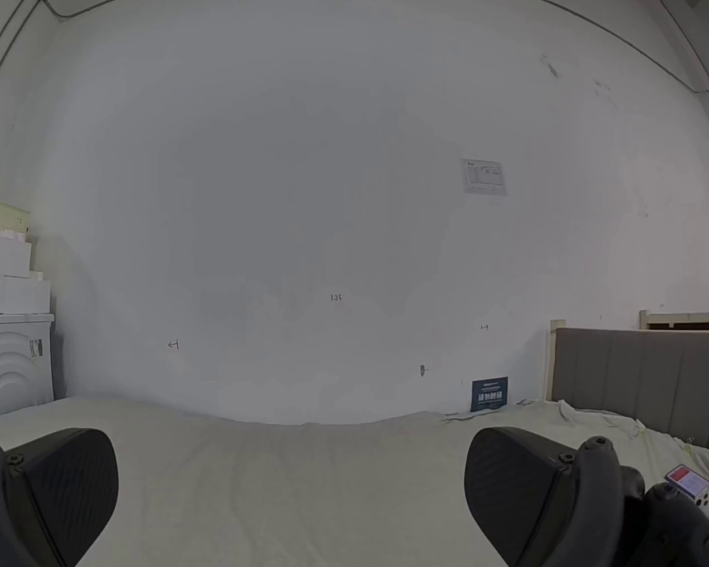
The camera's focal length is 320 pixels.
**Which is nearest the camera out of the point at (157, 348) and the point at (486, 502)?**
the point at (486, 502)

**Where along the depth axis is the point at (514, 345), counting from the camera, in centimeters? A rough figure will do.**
124 cm

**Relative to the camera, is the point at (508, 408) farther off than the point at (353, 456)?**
yes

